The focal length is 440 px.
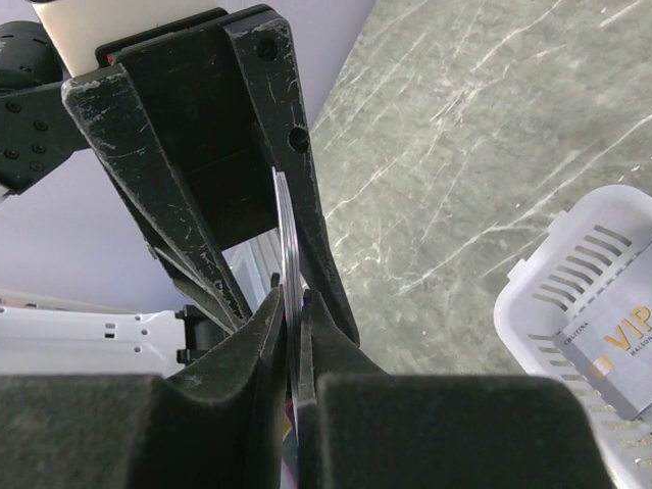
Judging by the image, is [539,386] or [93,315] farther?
[93,315]

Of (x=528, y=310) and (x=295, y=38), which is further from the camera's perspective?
(x=295, y=38)

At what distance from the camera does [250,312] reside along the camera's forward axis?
16.4cm

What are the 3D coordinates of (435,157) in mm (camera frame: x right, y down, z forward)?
(98, -78, 400)

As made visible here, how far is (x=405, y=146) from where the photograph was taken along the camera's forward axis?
438 millimetres

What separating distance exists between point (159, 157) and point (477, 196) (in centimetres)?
26.9

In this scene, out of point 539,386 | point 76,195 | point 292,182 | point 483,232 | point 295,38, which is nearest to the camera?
point 539,386

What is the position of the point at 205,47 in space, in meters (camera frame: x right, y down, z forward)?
(-0.042, -0.068, 0.151)

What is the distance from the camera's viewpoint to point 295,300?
121 millimetres

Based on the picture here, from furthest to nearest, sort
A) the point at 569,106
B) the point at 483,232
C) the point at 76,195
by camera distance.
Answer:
the point at 76,195 > the point at 483,232 > the point at 569,106

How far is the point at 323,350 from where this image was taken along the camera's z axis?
3.53 inches

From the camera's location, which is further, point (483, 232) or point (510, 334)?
point (483, 232)

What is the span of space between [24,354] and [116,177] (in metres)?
0.290

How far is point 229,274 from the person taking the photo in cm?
16.1

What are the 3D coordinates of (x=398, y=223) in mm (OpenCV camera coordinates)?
(69, -21, 426)

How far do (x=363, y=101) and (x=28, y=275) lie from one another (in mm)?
572

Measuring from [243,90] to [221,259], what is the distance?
0.063 metres

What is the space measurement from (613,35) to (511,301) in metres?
0.185

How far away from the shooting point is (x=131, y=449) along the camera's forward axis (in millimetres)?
30

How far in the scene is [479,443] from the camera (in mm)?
30

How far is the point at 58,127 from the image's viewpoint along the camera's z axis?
0.215 metres

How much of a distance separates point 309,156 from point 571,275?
0.187 m

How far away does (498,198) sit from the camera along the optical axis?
33.5 cm
